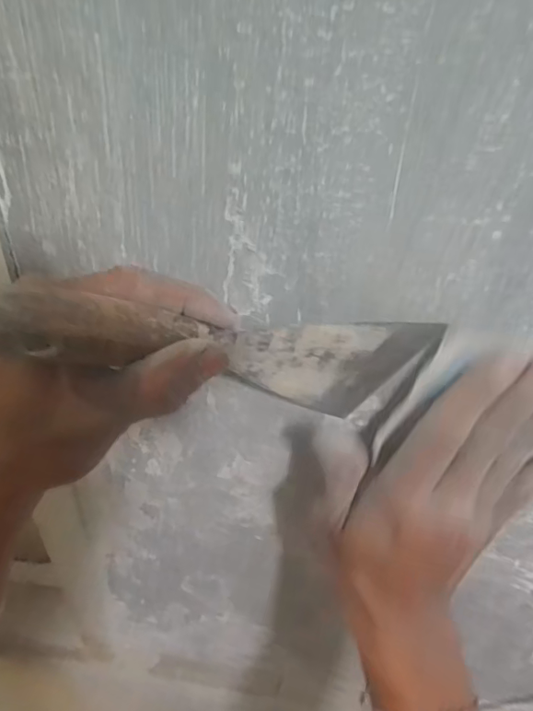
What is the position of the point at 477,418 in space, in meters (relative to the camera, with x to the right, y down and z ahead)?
(0.089, 0.027, 0.241)

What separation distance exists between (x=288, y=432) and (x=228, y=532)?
12.4cm

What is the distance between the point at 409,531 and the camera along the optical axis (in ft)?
0.82

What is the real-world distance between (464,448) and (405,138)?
136 millimetres

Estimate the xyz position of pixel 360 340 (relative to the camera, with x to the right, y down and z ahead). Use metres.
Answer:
(0.037, -0.006, 0.222)

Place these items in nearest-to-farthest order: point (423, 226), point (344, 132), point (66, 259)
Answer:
point (344, 132) < point (423, 226) < point (66, 259)

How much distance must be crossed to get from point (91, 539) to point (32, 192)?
296 mm

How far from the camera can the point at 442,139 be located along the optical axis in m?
0.18

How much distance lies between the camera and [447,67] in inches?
6.37

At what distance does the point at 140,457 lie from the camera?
0.32 metres

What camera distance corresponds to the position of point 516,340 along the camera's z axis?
0.23 metres

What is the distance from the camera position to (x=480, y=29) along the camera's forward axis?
0.15m

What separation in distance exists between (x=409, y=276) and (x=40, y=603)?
0.62 meters

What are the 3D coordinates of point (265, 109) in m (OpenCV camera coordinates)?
(-0.001, -0.081, 0.173)

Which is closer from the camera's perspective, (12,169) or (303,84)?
(303,84)

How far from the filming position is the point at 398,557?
0.26 metres

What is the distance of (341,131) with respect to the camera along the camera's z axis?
17.6 cm

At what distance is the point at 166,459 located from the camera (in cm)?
31.7

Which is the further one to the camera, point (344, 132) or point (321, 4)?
point (344, 132)

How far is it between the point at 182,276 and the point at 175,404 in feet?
0.22

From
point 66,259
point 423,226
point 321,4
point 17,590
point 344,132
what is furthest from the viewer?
point 17,590

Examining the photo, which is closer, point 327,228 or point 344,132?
point 344,132

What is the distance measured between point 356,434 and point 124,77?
7.69 inches
